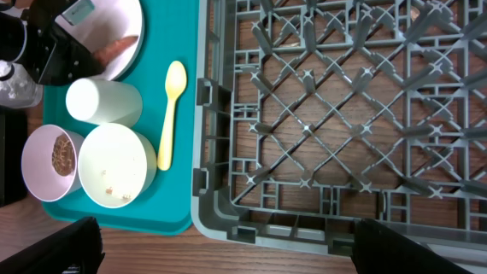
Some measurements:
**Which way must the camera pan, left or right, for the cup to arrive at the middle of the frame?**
Left

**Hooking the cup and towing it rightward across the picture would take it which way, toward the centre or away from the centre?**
Toward the centre

